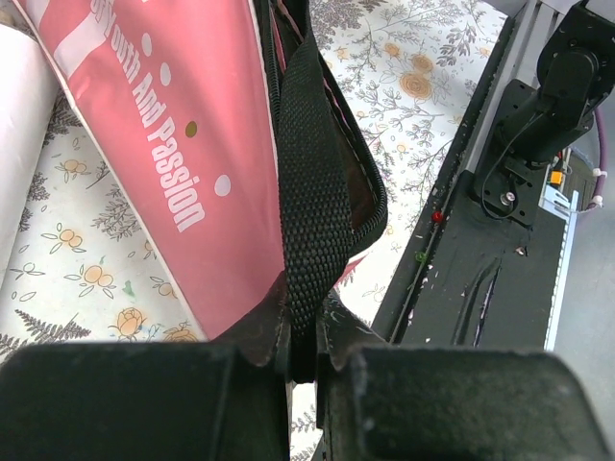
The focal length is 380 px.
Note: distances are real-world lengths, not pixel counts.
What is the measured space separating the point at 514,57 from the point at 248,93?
0.470 meters

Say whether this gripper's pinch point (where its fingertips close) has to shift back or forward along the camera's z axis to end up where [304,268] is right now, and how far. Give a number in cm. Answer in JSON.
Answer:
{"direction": "back", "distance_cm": 4.4}

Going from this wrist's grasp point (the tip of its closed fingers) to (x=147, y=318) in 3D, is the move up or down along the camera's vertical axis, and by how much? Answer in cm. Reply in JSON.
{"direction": "down", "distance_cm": 4.0}

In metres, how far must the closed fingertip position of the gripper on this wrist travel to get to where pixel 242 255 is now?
0.032

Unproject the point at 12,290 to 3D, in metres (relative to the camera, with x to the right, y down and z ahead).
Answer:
(-0.199, 0.038, 0.249)

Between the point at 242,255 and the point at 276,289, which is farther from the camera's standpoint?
the point at 242,255

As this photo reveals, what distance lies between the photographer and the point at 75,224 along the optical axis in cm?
27.6

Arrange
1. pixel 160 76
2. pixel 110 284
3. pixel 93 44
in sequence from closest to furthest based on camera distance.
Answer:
pixel 160 76 → pixel 93 44 → pixel 110 284

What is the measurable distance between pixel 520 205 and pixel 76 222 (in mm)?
397

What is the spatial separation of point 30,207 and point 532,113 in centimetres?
44.3

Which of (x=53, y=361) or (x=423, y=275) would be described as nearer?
(x=53, y=361)

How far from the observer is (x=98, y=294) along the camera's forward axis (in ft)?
0.854

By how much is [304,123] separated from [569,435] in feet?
0.371

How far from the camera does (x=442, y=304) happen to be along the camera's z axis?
12.47 inches

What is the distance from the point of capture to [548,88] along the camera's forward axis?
325 millimetres

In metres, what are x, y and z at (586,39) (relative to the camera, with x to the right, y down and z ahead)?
(0.221, -0.155, 0.295)

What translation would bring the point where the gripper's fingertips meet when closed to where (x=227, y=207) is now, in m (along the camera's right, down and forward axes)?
(-0.035, -0.031, 0.022)

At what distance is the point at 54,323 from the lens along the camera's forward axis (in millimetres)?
247

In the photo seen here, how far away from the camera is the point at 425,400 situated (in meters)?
0.032

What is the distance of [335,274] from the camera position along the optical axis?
10.9cm

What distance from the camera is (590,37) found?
293mm

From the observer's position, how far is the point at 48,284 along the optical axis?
10.06 inches

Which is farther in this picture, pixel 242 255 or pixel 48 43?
pixel 48 43

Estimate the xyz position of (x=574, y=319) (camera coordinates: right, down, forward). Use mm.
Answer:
(244, 79, 341)

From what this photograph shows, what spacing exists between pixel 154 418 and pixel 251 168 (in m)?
0.141

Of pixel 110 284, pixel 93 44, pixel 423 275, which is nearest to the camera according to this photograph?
pixel 93 44

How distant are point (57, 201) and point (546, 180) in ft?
1.532
